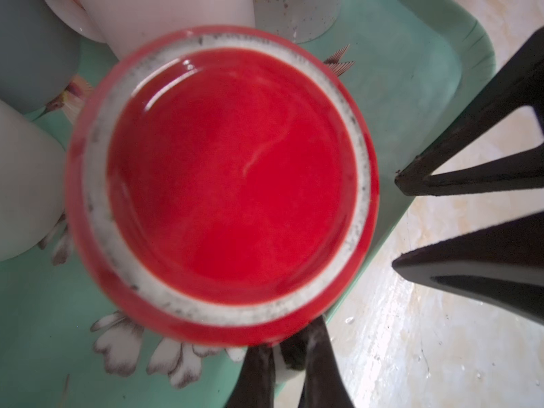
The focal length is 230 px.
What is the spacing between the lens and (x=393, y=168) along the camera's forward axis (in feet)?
0.523

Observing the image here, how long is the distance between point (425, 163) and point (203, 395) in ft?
0.559

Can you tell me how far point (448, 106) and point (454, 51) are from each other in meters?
0.051

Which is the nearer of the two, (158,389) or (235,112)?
(235,112)

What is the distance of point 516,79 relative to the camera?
0.267ft

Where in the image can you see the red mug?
(231, 176)

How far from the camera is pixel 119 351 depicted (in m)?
0.134

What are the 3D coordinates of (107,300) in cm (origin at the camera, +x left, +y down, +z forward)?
(9.4, 5.2, 13.8)

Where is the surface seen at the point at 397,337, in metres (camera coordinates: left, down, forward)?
(-0.080, 0.079, 0.144)

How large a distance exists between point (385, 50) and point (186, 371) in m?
0.250

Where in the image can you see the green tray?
(412, 92)

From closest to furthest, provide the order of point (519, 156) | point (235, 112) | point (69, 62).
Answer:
point (235, 112), point (519, 156), point (69, 62)

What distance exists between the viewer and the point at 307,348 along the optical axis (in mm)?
73

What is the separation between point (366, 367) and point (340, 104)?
145 millimetres

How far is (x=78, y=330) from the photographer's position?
135 millimetres

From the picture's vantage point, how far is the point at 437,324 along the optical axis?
0.478 feet

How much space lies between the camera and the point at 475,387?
14.1cm

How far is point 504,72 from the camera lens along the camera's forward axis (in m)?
0.087

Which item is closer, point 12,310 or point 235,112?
point 235,112
